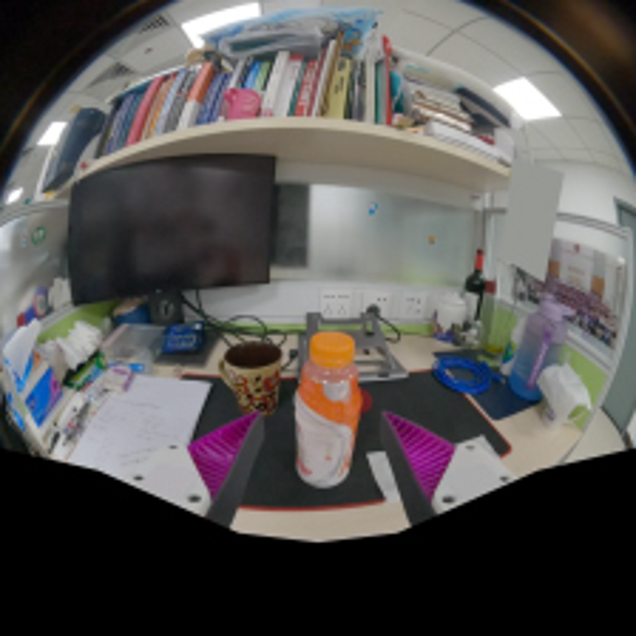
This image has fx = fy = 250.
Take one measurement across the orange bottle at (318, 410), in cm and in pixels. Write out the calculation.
Real size: about 5.5 cm
Opposite edges: (296, 410), (359, 410)
Size in pixels = 359 - 296 = 63 px
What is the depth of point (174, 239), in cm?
47.0
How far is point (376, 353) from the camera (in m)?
0.598
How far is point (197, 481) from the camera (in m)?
0.066
